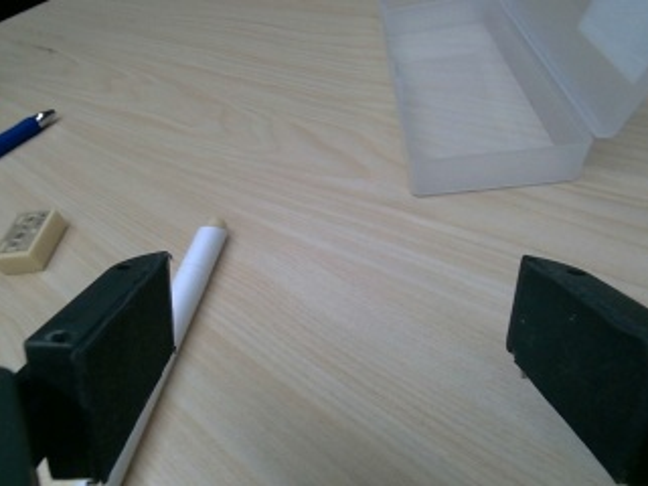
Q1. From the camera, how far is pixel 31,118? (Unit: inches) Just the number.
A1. 11.8

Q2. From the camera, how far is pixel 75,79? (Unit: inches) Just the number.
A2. 14.3

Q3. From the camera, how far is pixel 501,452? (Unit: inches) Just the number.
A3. 4.8

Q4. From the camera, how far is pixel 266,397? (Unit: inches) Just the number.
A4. 5.6

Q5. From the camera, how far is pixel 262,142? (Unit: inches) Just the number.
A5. 9.7

